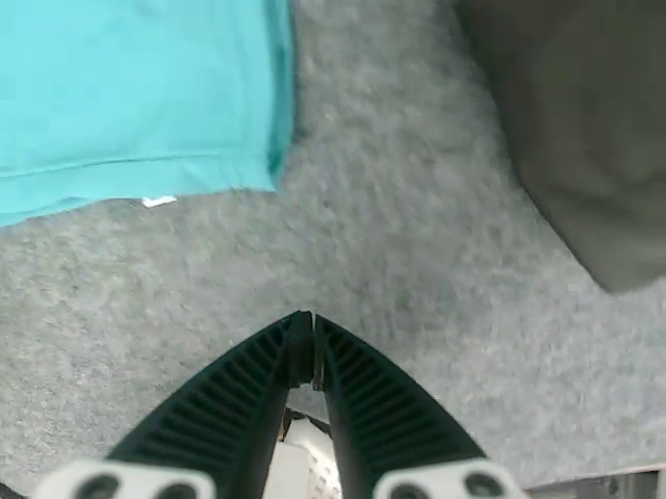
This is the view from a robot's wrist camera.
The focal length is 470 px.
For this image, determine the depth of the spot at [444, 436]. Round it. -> around 9 cm
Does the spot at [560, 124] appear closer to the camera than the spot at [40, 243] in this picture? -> yes
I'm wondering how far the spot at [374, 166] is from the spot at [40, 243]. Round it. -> around 16 cm
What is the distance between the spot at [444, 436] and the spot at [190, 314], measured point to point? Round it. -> around 17 cm
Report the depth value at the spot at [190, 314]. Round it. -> around 23 cm
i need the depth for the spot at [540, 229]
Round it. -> around 21 cm
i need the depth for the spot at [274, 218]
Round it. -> around 21 cm
